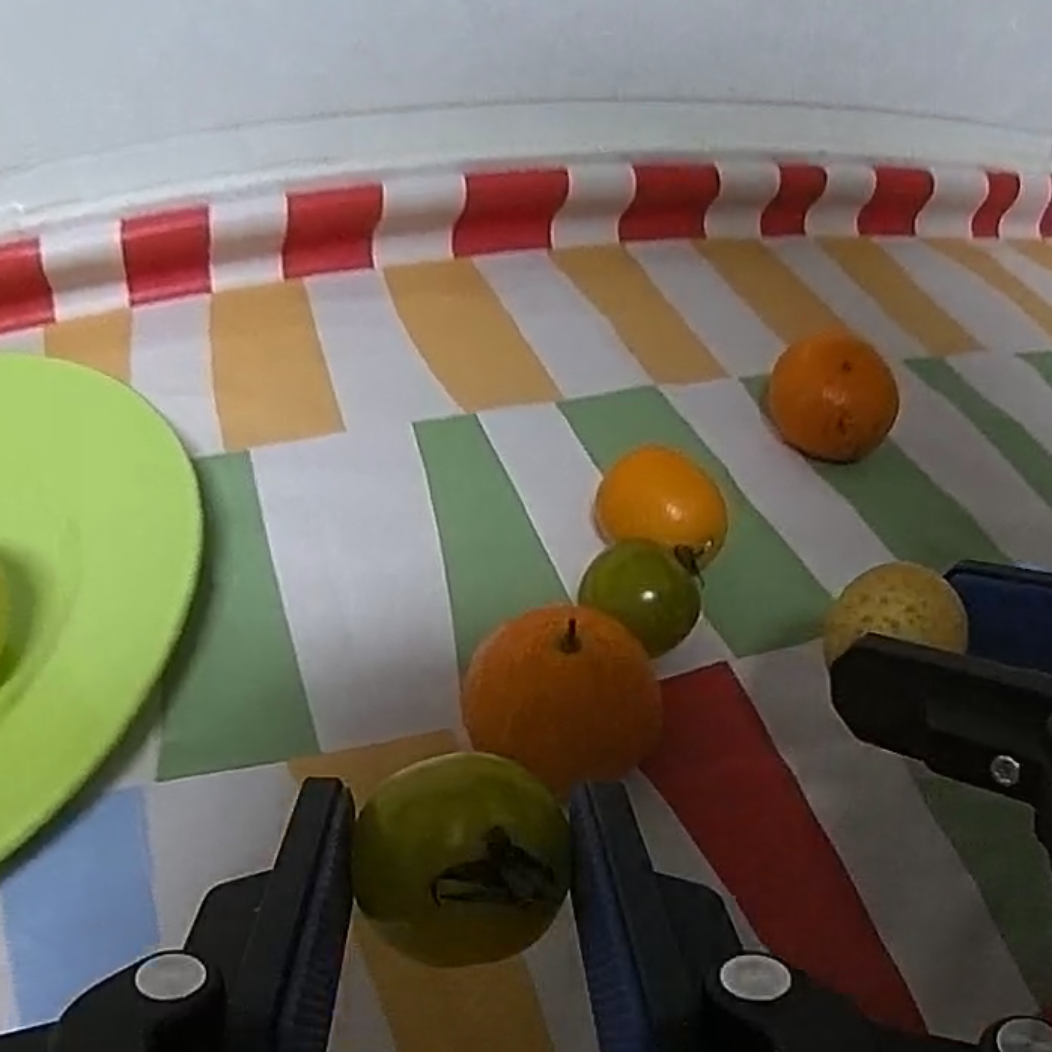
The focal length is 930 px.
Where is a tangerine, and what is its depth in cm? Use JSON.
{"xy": [661, 500], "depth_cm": 22.7}
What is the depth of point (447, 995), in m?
0.160
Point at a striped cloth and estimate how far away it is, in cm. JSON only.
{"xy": [774, 512], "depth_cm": 26.1}
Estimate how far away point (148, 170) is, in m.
0.328
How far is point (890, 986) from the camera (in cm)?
15.8
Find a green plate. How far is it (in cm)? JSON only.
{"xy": [112, 512], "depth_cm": 23.6}
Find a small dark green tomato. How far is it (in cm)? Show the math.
Location: (638, 598)
Edge pixels: (596, 559), (693, 628)
Span in pixels = sqrt((693 - 596)^2 + (628 - 559)^2) = 119 px
Real span ≈ 2.8 cm
Depth = focal length * real span / span in pixels = 930 * 2.8 / 119 = 21.9 cm
